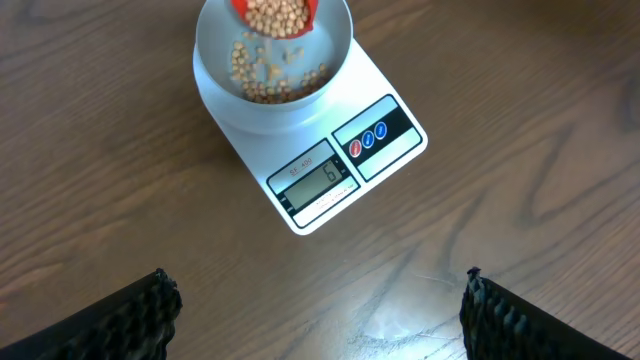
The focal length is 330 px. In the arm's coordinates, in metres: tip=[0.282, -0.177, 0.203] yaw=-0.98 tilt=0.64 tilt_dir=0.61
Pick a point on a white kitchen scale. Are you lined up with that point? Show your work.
White kitchen scale: pixel (321, 150)
Spot straight below the gripper: (324, 257)
Offset right in the image ≈ -0.003 m
Offset up in the image ≈ 0.096 m
Image right, in the arm's axes = (cos(yaw), sin(yaw)) = (cos(-0.98), sin(-0.98)) = (0.557, -0.830)
Image up, in the arm's axes = (-sin(yaw), cos(yaw)) = (0.830, 0.557)
Move = offset right × image right + offset up × image up = -0.003 × (0.557, -0.830) + 0.096 × (0.830, 0.557) = (0.078, 0.056) m
Target = tip + move = (0.282, -0.177) + (0.078, 0.056) = (0.360, -0.121) m
Distance to move = √(0.078² + 0.056²) = 0.096 m
Lined up (within 0.02 m)? 0.096 ≥ 0.02, so no
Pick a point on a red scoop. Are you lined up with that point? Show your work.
Red scoop: pixel (305, 30)
Spot straight below the gripper: (324, 257)
Offset right in the image ≈ -0.015 m
Offset up in the image ≈ 0.169 m
Image right, in the arm's axes = (cos(yaw), sin(yaw)) = (cos(-0.98), sin(-0.98)) = (0.557, -0.830)
Image up, in the arm's axes = (-sin(yaw), cos(yaw)) = (0.830, 0.557)
Move = offset right × image right + offset up × image up = -0.015 × (0.557, -0.830) + 0.169 × (0.830, 0.557) = (0.132, 0.107) m
Target = tip + move = (0.282, -0.177) + (0.132, 0.107) = (0.414, -0.070) m
Distance to move = √(0.132² + 0.107²) = 0.170 m
Lined up (within 0.02 m)? 0.170 ≥ 0.02, so no
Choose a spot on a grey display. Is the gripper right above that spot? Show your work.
Grey display: pixel (325, 175)
Spot straight below the gripper: (324, 257)
Offset right in the image ≈ 0.001 m
Offset up in the image ≈ 0.074 m
Image right, in the arm's axes = (cos(yaw), sin(yaw)) = (cos(-0.98), sin(-0.98)) = (0.557, -0.830)
Image up, in the arm's axes = (-sin(yaw), cos(yaw)) = (0.830, 0.557)
Move = offset right × image right + offset up × image up = 0.001 × (0.557, -0.830) + 0.074 × (0.830, 0.557) = (0.062, 0.040) m
Target = tip + move = (0.282, -0.177) + (0.062, 0.040) = (0.344, -0.137) m
Distance to move = √(0.062² + 0.040²) = 0.074 m
Lined up (within 0.02 m)? 0.074 ≥ 0.02, so no
